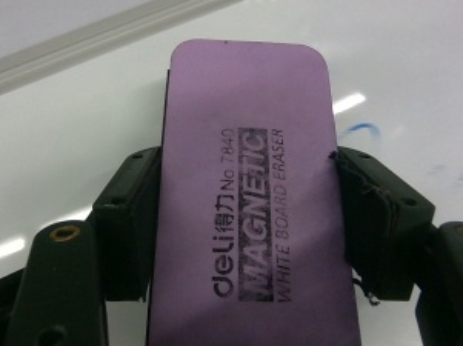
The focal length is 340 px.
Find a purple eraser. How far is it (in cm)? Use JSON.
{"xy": [253, 288], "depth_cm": 7.6}
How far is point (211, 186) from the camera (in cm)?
8.4
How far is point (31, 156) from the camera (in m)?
0.131
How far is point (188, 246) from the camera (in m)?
0.078
